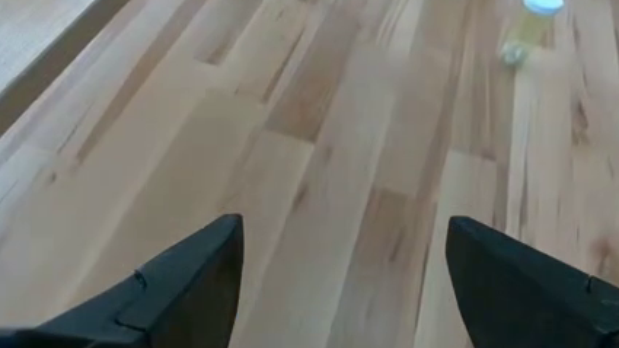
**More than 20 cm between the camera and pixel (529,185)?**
Yes

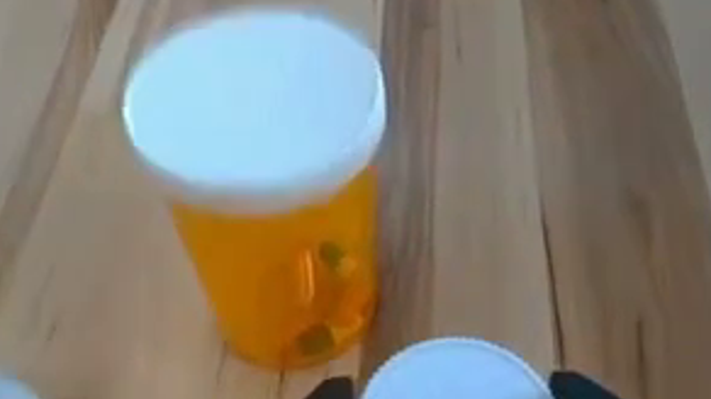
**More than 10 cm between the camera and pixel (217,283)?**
Yes

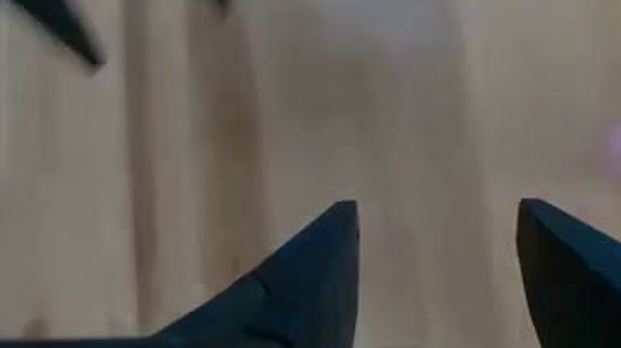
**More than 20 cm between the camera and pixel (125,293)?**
Yes

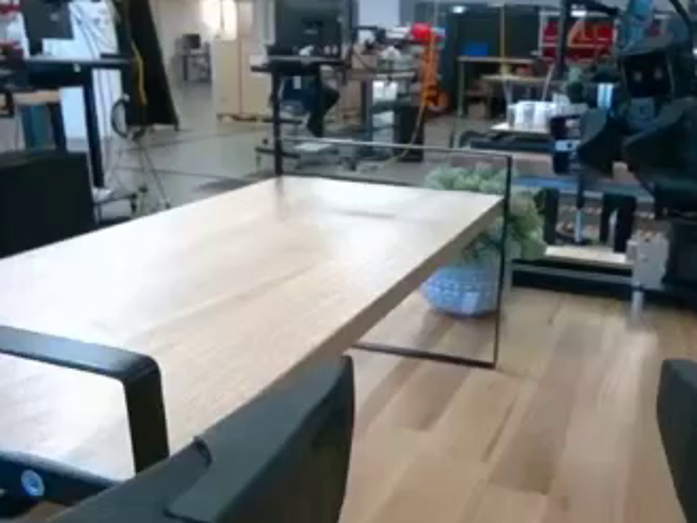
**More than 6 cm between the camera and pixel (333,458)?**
Yes

